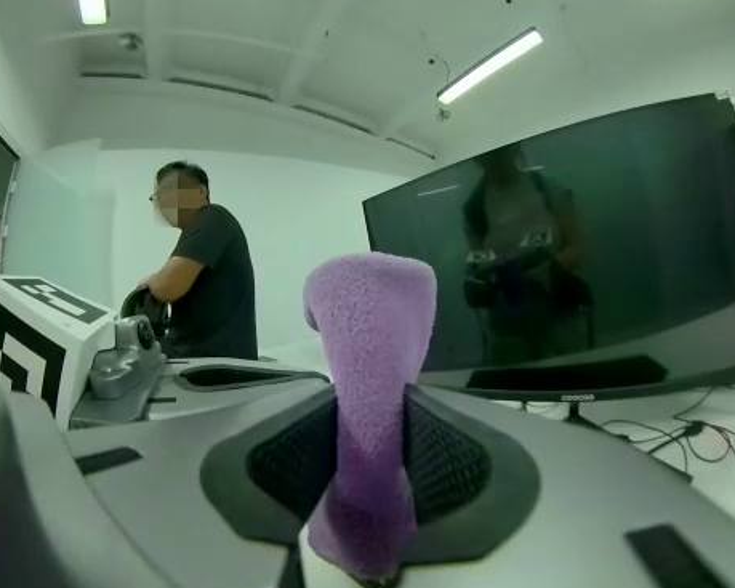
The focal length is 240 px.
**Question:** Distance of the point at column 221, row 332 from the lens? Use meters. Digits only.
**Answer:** 0.69

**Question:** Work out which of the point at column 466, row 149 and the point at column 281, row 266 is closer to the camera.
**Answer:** point at column 281, row 266

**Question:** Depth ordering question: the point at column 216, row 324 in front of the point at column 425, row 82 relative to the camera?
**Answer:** Yes

